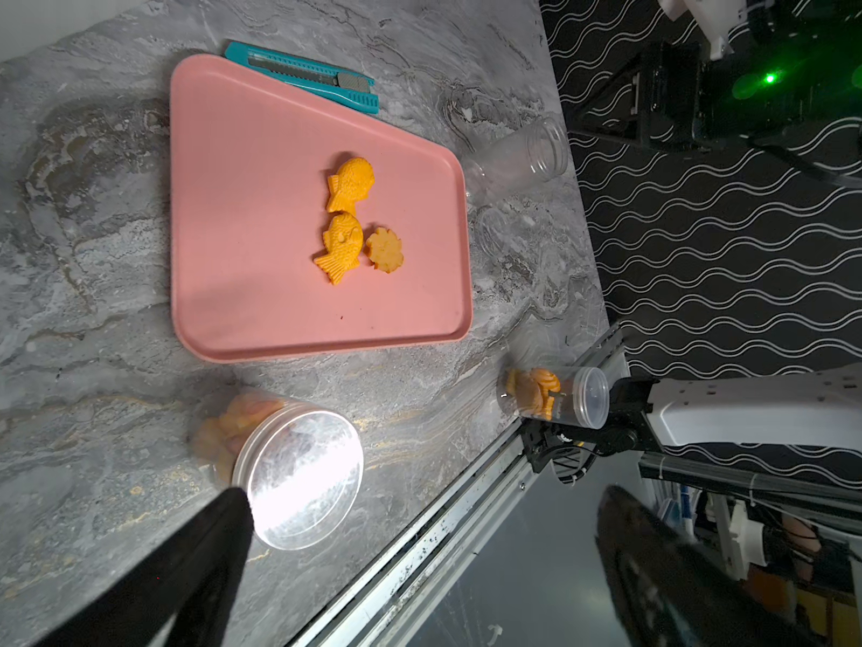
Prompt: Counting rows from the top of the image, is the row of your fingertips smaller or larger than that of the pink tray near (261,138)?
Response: larger

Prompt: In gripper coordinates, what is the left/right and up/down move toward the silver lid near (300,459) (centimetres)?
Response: left: 6.2cm; down: 5.5cm

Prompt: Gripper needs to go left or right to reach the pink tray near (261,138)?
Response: left

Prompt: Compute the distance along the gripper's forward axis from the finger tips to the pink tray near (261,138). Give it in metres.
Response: 0.266m

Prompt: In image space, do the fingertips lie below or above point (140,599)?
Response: above

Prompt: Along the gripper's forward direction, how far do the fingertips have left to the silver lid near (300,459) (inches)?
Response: 2.5in

